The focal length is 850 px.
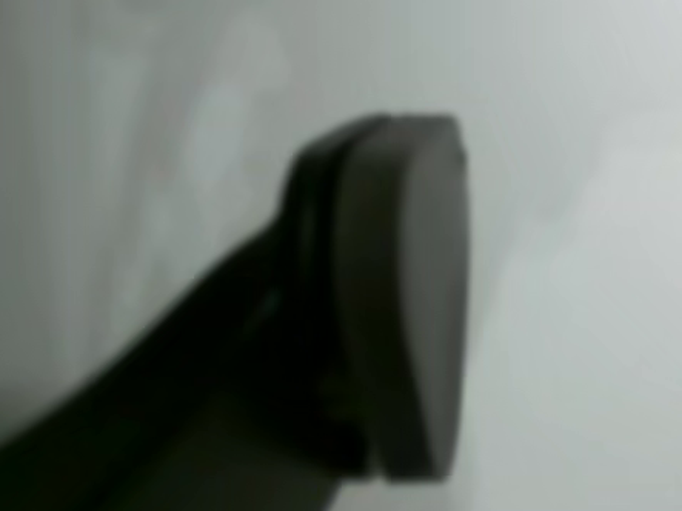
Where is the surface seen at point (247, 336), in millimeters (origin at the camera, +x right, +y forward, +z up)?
(-8, 83, -7)

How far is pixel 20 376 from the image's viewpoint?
0.711 feet

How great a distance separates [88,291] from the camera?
21.7cm

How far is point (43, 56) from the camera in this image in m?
0.23

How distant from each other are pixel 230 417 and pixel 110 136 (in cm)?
15.4

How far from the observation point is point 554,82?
0.21 metres

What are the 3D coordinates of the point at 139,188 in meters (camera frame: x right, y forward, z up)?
(-0.044, 0.219, 0.016)

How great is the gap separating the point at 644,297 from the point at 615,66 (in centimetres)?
6.0

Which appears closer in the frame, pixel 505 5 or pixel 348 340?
pixel 348 340

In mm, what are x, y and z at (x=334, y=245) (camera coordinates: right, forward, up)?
(0, 85, 1)

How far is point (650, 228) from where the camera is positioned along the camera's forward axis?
0.668ft

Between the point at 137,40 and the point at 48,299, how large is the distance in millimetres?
64

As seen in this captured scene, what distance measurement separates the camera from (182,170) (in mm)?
218

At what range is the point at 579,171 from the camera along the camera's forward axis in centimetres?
20.7

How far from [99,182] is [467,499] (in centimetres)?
11.4

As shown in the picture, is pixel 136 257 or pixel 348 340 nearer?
pixel 348 340

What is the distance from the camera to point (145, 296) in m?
0.22

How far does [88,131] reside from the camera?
222 mm

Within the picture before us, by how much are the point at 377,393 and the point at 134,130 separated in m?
0.15

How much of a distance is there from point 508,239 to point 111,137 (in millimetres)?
96
